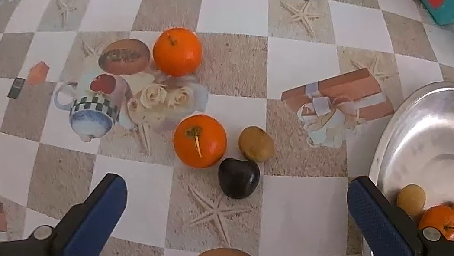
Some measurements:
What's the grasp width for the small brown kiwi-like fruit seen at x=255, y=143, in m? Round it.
0.03 meters
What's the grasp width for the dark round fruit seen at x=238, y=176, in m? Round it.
0.03 meters
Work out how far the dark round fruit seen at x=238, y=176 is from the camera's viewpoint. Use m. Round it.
0.17 meters
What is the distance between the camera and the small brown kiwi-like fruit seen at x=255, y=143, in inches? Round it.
7 inches
